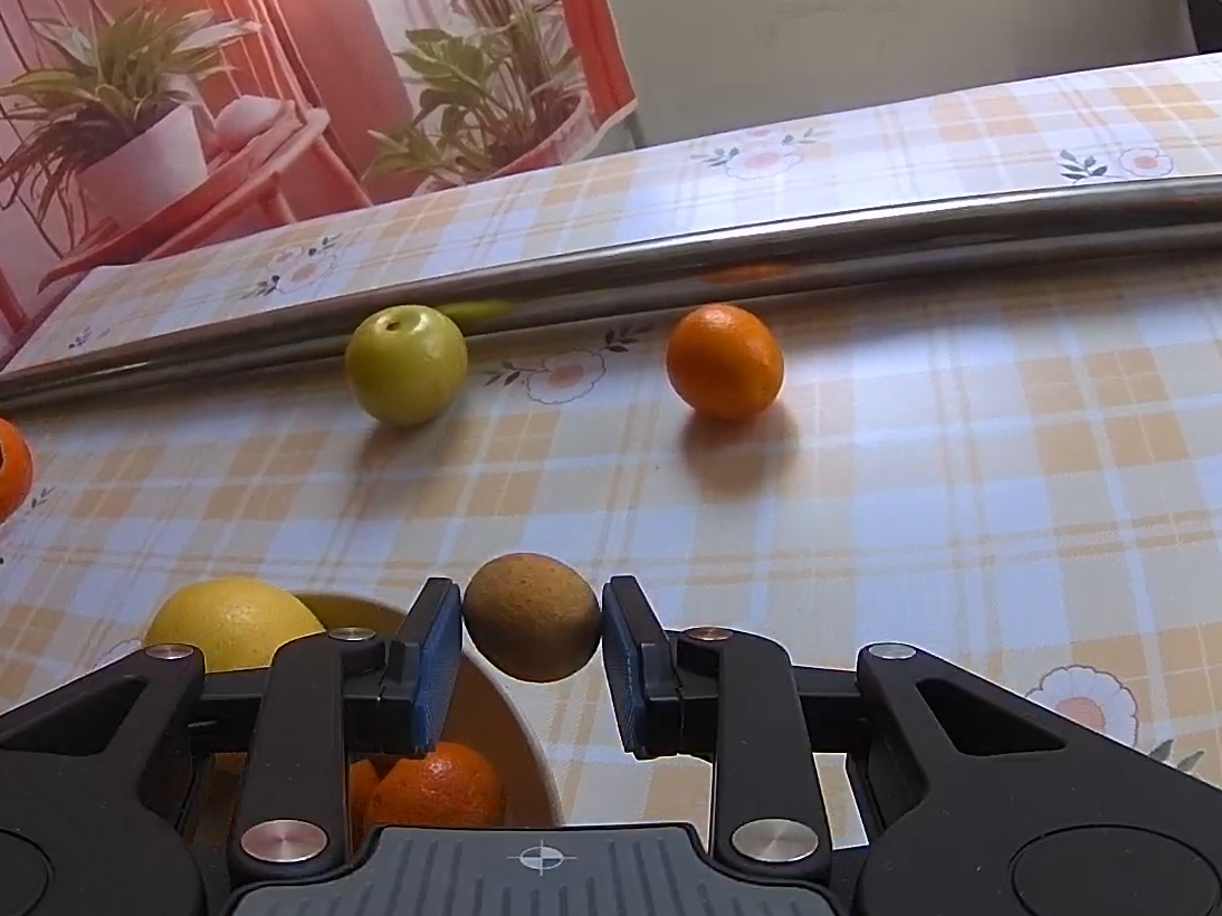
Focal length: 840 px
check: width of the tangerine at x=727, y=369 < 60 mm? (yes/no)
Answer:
yes
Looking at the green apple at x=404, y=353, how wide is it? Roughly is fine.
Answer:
47 mm, roughly.
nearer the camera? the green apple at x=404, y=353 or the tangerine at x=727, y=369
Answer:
It's the tangerine.
